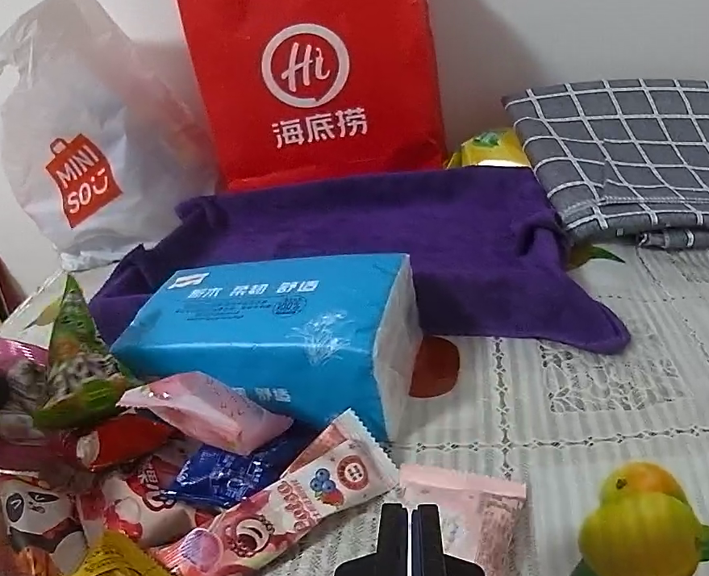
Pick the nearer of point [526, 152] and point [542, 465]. point [542, 465]
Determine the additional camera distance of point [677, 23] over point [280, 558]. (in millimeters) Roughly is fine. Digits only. 249
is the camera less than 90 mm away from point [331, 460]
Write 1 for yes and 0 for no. 0
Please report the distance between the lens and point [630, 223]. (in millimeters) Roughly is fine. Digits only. 333
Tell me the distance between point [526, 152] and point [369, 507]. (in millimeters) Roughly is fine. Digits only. 357
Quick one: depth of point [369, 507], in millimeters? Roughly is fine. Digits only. 196
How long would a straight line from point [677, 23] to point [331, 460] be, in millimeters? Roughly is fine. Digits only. 589
